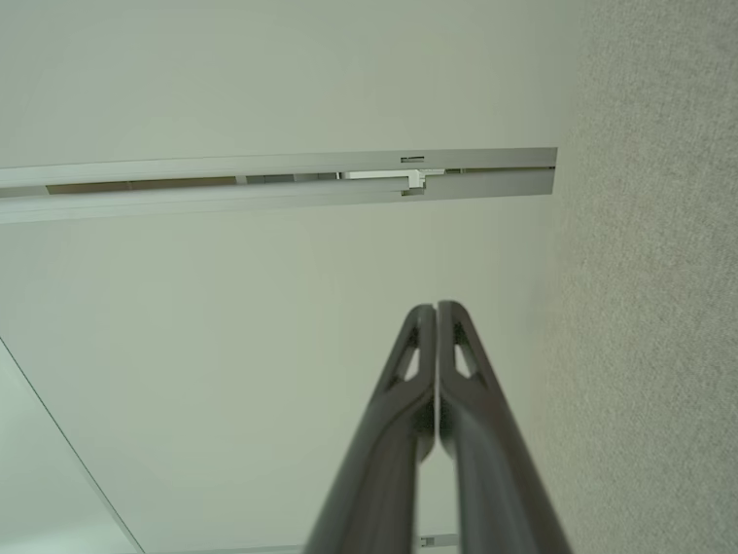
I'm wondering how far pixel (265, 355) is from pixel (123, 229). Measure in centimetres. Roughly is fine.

Best guess: 33 cm.

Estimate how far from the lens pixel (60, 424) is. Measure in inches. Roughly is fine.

41 in.

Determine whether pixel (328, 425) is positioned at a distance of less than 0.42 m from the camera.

no

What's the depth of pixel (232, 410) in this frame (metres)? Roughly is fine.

The camera is 1.01 m from pixel (232, 410).

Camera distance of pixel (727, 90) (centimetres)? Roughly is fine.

Roughly 17 cm from the viewpoint.

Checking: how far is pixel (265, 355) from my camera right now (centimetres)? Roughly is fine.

Somewhere near 93 cm.

